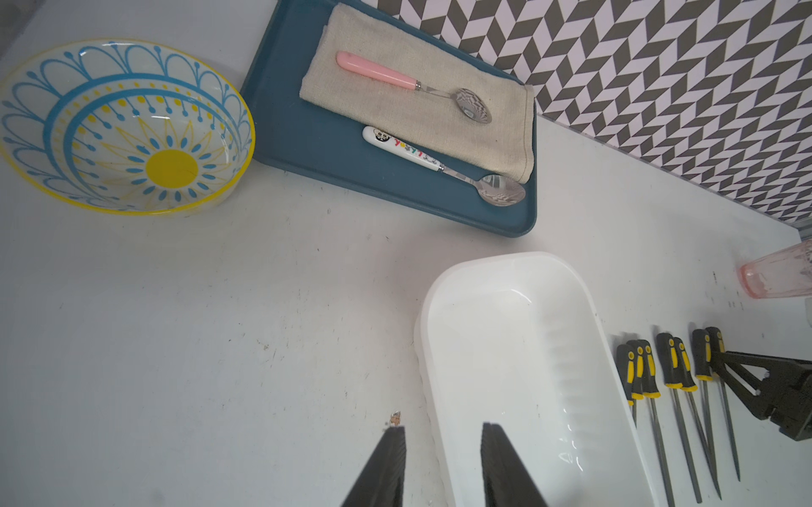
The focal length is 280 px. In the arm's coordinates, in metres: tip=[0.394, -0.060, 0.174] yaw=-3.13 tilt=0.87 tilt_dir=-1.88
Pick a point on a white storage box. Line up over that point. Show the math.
White storage box: at (505, 351)
Where the gripper would land: (357, 396)
Error right in the picture ≈ 0.145 m
Error up in the picture ≈ 0.037 m
Picture right, in the arm's axes = (cos(yaw), sin(yaw)) = (cos(-3.13), sin(-3.13)) = (-1.000, -0.012)
Picture up, in the arm's axes = (-sin(yaw), cos(yaw)) = (0.012, -1.000)
Move = error right × picture right + error up × picture up = 0.145 × (-1.000, -0.012) + 0.037 × (0.012, -1.000) = (-0.145, -0.039) m
Target = tip + move = (0.394, -0.060) + (-0.145, -0.039) = (0.249, -0.099) m
Distance to move = √((-0.145)² + (-0.039)²) = 0.150 m
Already lined up (within 0.02 m)? 0.150 ≥ 0.02, so no
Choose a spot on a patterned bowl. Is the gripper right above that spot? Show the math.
Patterned bowl: at (127, 127)
Where the gripper would land: (357, 396)
Error right in the picture ≈ -0.198 m
Error up in the picture ≈ 0.193 m
Picture right, in the arm's axes = (cos(yaw), sin(yaw)) = (cos(-3.13), sin(-3.13)) = (-1.000, -0.012)
Picture up, in the arm's axes = (-sin(yaw), cos(yaw)) = (0.012, -1.000)
Move = error right × picture right + error up × picture up = -0.198 × (-1.000, -0.012) + 0.193 × (0.012, -1.000) = (0.200, -0.191) m
Target = tip + move = (0.394, -0.060) + (0.200, -0.191) = (0.594, -0.251) m
Distance to move = √(0.200² + (-0.191)²) = 0.277 m
Lined up (within 0.02 m)? 0.277 ≥ 0.02, so no
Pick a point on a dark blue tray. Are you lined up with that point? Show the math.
Dark blue tray: at (308, 145)
Where the gripper would land: (357, 396)
Error right in the picture ≈ -0.065 m
Error up in the picture ≈ 0.222 m
Picture right, in the arm's axes = (cos(yaw), sin(yaw)) = (cos(-3.13), sin(-3.13)) = (-1.000, -0.012)
Picture up, in the arm's axes = (-sin(yaw), cos(yaw)) = (0.012, -1.000)
Move = error right × picture right + error up × picture up = -0.065 × (-1.000, -0.012) + 0.222 × (0.012, -1.000) = (0.068, -0.221) m
Target = tip + move = (0.394, -0.060) + (0.068, -0.221) = (0.462, -0.281) m
Distance to move = √(0.068² + (-0.221)²) = 0.231 m
Lined up (within 0.02 m)? 0.231 ≥ 0.02, so no
